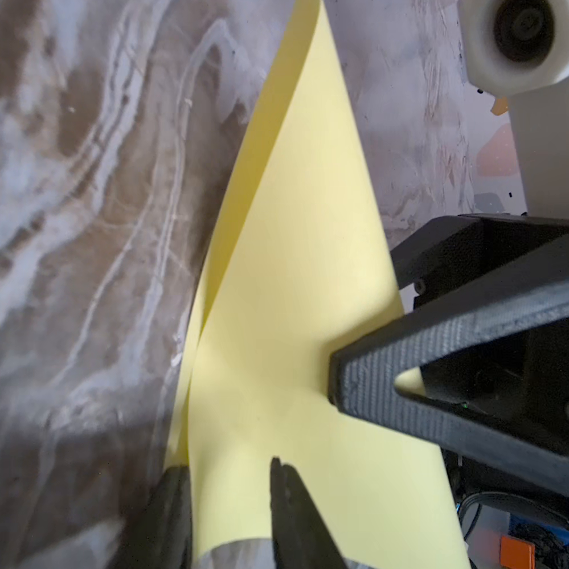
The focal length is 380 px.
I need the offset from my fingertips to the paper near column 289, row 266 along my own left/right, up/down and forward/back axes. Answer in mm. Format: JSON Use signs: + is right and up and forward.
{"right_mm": 15, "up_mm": 43, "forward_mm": 27}
